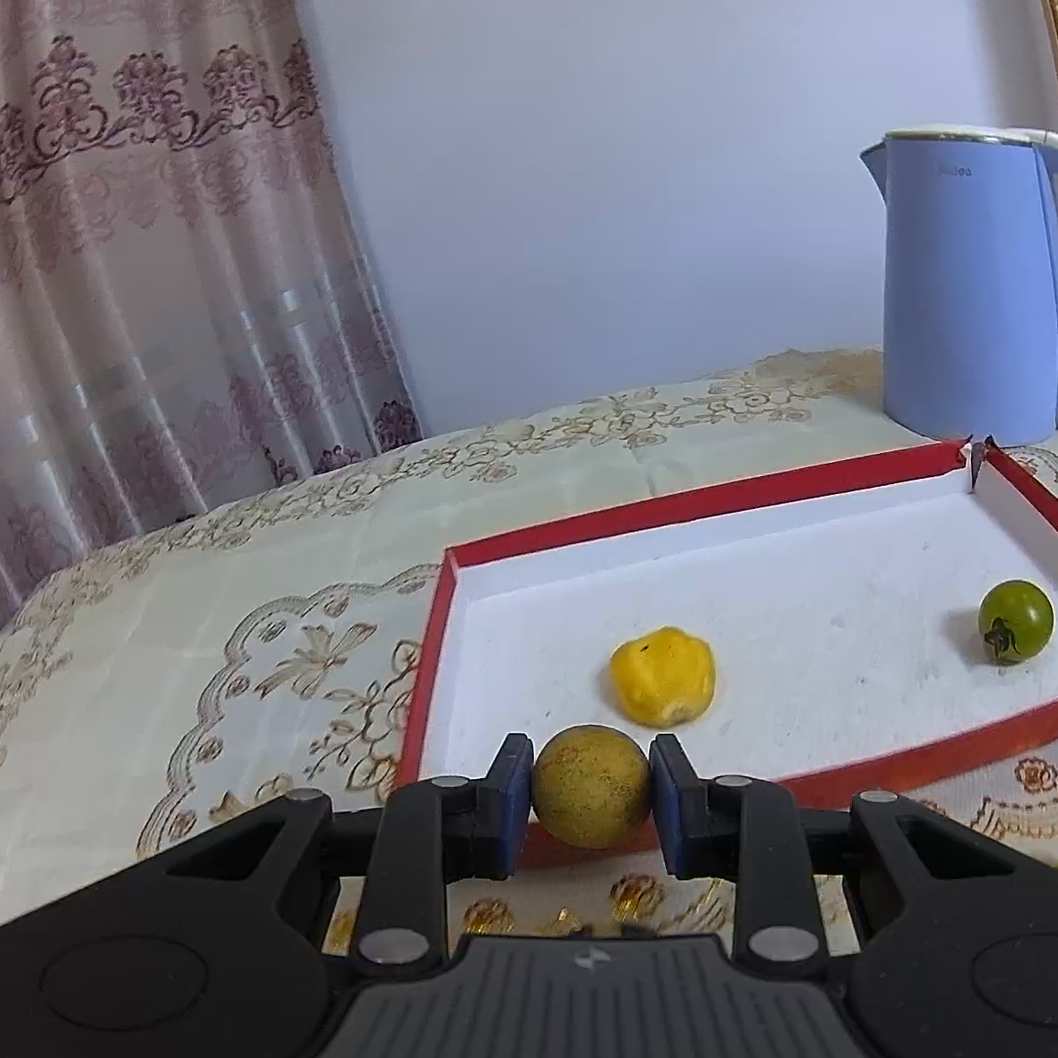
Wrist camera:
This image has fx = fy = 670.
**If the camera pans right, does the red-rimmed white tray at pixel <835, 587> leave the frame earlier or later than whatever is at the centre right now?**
Later.

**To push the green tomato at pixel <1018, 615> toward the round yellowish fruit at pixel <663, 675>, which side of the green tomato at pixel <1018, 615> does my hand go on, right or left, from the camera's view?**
Right.

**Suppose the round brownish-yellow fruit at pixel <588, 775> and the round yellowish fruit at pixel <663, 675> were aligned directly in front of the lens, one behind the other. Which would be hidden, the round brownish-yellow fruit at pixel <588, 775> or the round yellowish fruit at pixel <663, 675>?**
The round yellowish fruit.

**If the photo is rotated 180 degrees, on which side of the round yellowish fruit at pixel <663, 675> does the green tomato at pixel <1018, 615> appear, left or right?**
Left.

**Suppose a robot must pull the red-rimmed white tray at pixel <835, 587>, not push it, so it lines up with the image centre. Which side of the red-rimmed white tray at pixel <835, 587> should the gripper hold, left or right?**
Left.

